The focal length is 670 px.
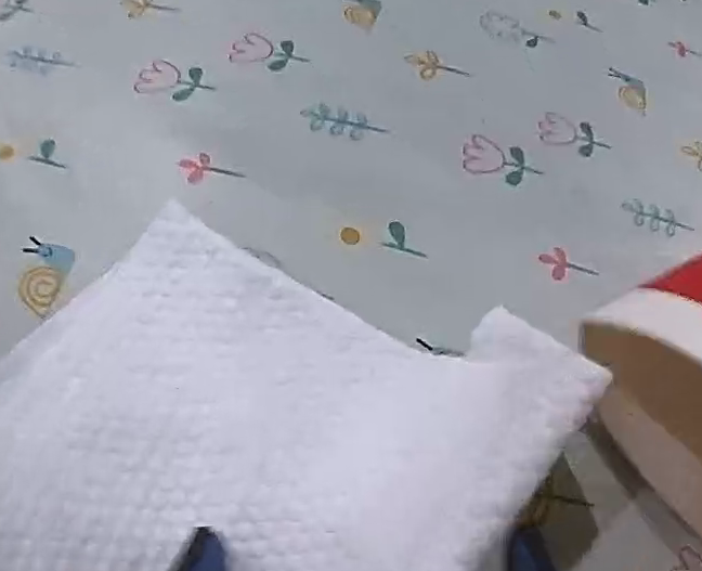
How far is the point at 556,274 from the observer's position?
0.552 ft

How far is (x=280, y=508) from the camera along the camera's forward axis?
11.9 cm

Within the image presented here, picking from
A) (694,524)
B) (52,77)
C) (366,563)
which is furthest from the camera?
(52,77)

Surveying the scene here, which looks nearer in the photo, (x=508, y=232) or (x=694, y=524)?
(x=694, y=524)

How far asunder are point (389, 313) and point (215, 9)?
0.400ft

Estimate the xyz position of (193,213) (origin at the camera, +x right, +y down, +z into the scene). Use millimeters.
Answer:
(-39, -18, 162)

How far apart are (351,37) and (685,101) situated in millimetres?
122

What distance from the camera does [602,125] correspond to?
20.2cm

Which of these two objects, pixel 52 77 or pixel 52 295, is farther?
pixel 52 77

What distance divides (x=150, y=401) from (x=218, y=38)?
123mm

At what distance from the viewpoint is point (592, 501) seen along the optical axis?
13.8 cm

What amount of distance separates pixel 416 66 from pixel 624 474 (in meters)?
0.134

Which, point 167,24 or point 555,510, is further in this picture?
point 167,24

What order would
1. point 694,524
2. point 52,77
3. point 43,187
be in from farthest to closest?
point 52,77 > point 43,187 > point 694,524

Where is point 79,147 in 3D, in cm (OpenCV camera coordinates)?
(-7.3, -3.9, 16.8)

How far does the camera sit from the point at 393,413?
5.21 inches

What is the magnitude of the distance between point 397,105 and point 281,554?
13.0cm

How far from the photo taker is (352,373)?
0.143 metres

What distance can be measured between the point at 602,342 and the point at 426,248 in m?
0.054

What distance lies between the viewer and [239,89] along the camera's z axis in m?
0.186

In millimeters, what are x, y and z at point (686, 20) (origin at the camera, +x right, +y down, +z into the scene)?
(143, -119, 248)

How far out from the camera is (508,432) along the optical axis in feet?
0.376

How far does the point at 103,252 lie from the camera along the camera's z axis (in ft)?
0.501
